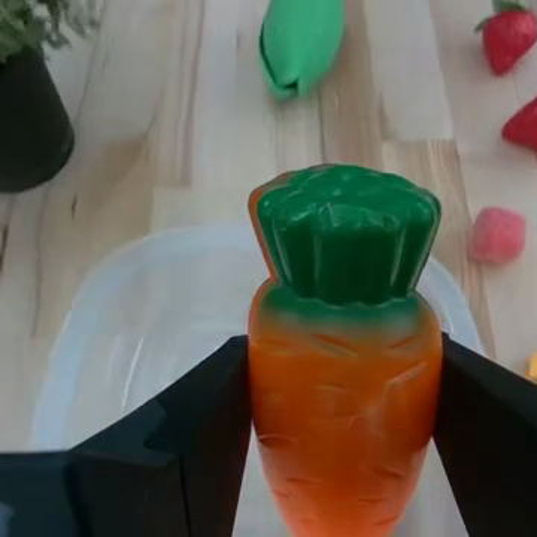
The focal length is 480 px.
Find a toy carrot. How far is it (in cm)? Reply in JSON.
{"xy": [345, 351], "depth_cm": 8.1}
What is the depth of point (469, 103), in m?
0.294
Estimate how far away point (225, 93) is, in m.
0.303
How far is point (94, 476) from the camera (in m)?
0.039
